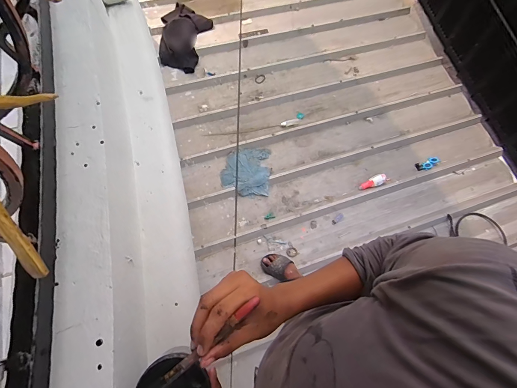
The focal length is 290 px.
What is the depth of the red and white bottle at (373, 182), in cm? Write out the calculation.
Endpoints: (359, 186), (387, 178)
Actual span ≈ 16.8 cm
Span in the image = √((387 - 359)² + (186 - 178)²) = 29 px
Distance = focal length × actual span / span in the image = 290 × 16.8 / 29 = 168.0 cm
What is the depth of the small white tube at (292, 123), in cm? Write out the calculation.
Endpoints: (280, 125), (302, 120)
Actual span ≈ 13.5 cm
Span in the image = √((302 - 280)² + (125 - 120)²) = 23 px
Distance = focal length × actual span / span in the image = 290 × 13.5 / 23 = 170.2 cm
